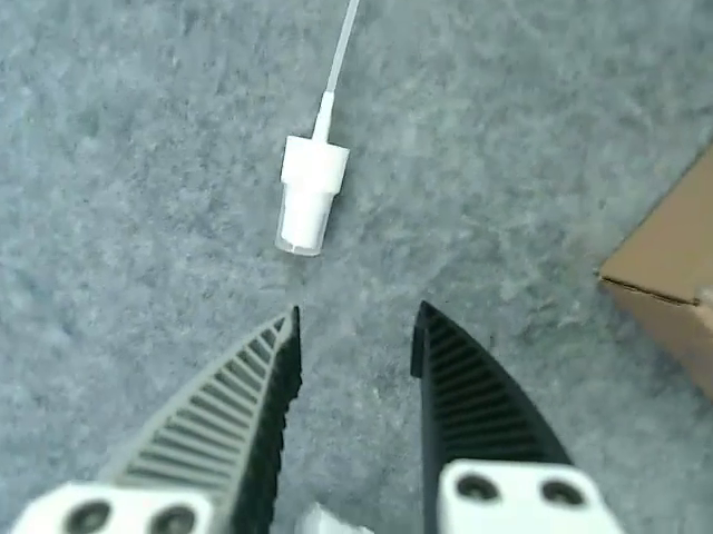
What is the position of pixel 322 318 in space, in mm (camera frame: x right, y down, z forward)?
(-10, 23, 212)

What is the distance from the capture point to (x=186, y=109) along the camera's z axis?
193mm

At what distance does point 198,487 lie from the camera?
0.259ft

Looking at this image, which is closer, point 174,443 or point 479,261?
point 174,443

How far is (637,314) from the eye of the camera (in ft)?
0.710

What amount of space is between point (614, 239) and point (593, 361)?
0.055 m

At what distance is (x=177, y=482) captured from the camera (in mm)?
80

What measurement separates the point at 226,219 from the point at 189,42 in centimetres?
6.7

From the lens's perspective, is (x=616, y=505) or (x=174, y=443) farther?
(x=616, y=505)

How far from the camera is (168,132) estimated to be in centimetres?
19.4

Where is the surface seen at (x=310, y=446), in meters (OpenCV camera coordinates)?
(-0.016, 0.081, 0.224)

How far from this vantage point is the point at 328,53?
19.1 centimetres

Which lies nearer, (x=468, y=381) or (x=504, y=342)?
(x=468, y=381)

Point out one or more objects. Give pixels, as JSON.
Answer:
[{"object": "cardboard box", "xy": [668, 277]}]

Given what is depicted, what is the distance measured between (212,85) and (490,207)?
0.400 feet

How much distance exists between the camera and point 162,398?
0.730 ft

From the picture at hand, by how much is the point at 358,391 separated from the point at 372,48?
0.457 feet

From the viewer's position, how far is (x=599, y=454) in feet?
0.778
